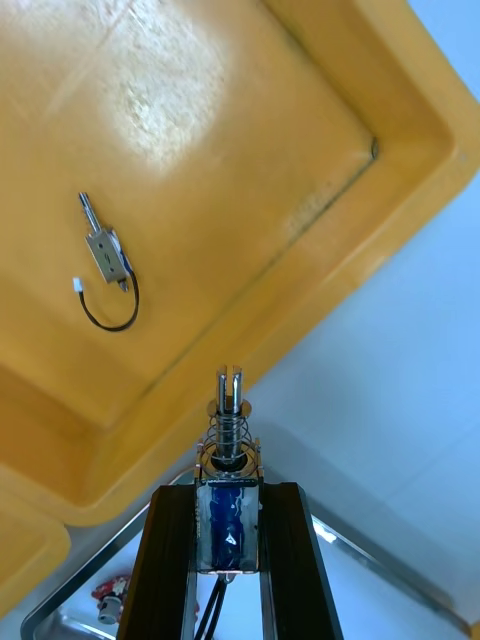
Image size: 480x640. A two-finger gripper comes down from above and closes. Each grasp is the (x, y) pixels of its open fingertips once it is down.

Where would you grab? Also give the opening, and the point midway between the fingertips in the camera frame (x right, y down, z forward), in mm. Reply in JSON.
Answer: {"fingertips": [[79, 254], [137, 232]], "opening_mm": 38, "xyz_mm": [-74, -40, 238]}

